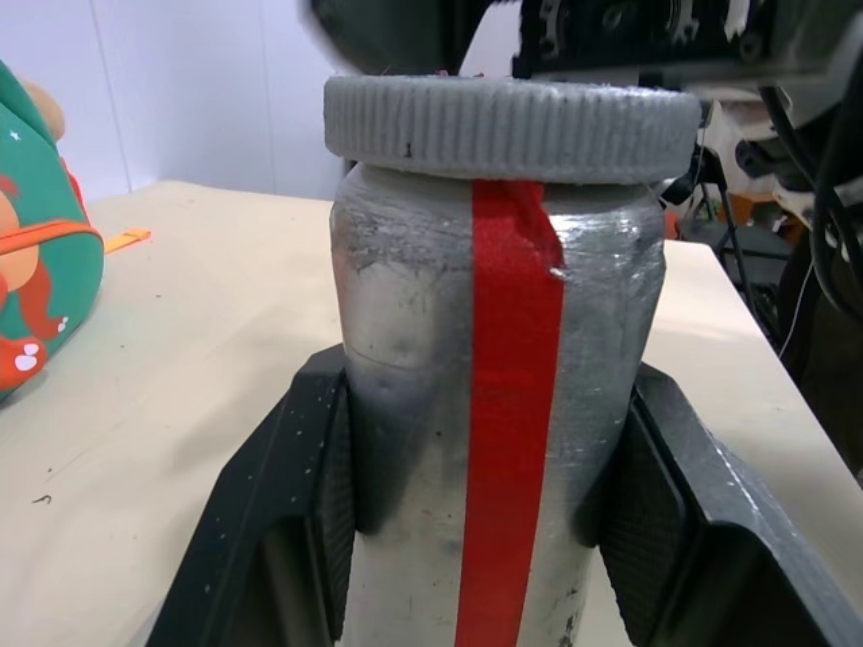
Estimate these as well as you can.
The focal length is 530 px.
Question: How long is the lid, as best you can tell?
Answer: Roughly 1.8 in

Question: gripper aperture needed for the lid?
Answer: Roughly 0.4 in

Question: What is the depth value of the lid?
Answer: Roughly 2.2 in

